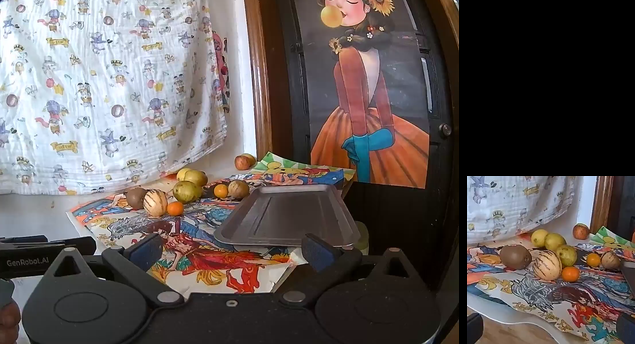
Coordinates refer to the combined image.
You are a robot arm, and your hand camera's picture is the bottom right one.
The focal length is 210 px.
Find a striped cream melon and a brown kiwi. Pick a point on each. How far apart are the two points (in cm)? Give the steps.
Striped cream melon: at (547, 265), depth ≈ 35.9 cm
Brown kiwi: at (515, 257), depth ≈ 38.7 cm
Difference across the image ≈ 6.1 cm
Depth difference = 38.7 - 35.9 = 2.8 cm
Total distance = sqrt(difference across the image^2 + depth difference^2) = sqrt(6.1^2 + 2.8^2) = 6.7 cm
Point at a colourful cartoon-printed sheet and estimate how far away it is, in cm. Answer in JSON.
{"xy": [520, 292], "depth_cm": 28.6}
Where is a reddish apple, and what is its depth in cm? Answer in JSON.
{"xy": [581, 231], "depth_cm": 81.8}
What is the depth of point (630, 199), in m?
1.003
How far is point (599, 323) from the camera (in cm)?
25.7
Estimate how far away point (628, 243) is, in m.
0.835
